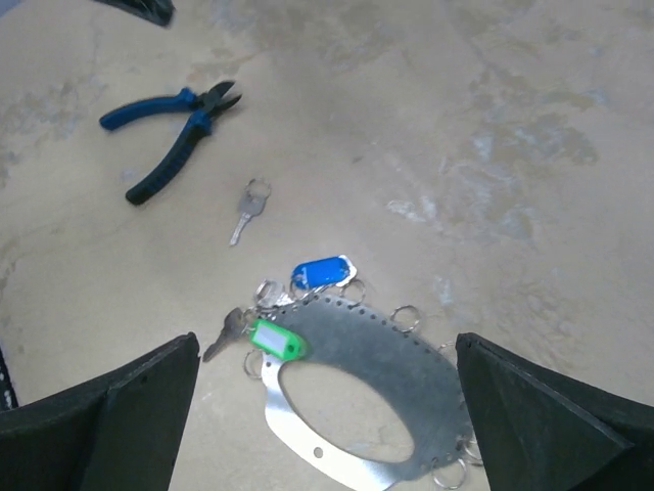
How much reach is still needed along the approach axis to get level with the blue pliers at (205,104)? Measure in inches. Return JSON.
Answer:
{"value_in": 12.4}
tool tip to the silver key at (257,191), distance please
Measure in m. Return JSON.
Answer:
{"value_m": 0.279}
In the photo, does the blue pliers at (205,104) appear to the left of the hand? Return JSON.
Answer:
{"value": true}
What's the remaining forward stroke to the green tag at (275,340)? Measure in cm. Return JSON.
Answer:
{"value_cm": 10.4}
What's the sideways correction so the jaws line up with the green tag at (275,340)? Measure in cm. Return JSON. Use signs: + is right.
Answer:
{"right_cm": -4.2}
